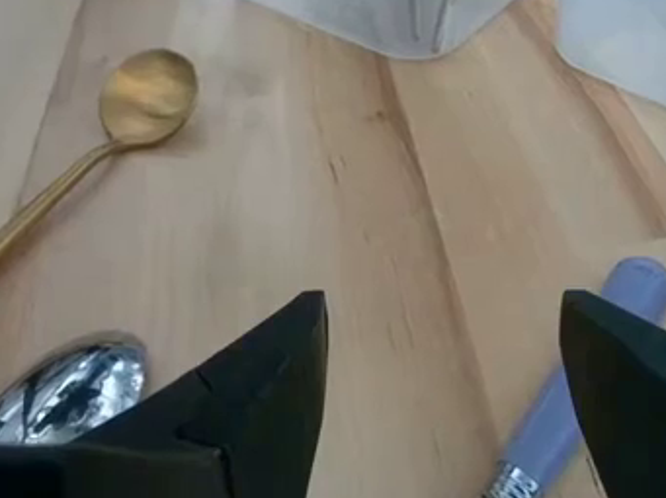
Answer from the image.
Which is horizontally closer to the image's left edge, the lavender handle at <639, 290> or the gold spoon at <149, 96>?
the gold spoon
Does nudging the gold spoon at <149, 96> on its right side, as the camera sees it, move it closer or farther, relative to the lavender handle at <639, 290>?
farther
